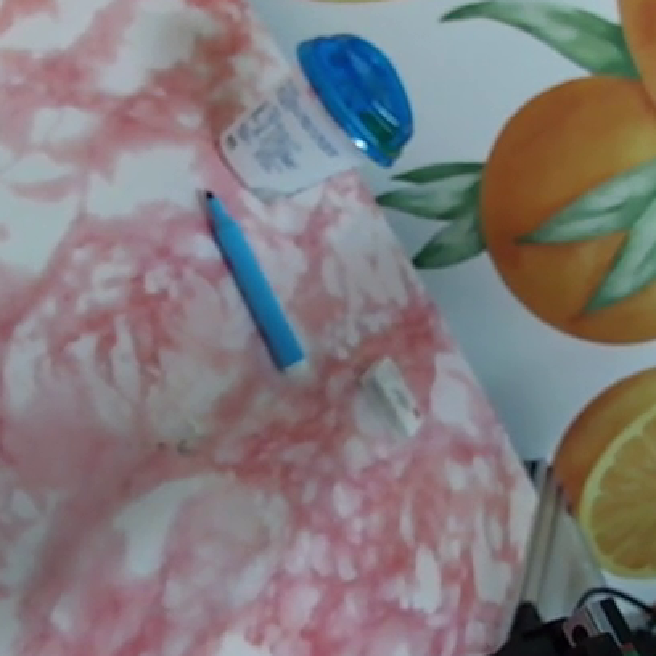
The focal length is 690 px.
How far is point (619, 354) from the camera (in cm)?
64.8
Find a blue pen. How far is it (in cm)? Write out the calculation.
Position in the image: (256, 283)
Endpoints: (207, 192), (295, 368)
Apparent span = sqrt((295 - 207)**2 + (368 - 192)**2) = 197 px
True span ~ 11.9 cm
Distance = focal length * true span / apparent span = 690 * 11.9 / 197 = 41.7 cm
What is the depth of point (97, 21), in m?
0.376
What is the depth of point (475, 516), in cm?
54.8
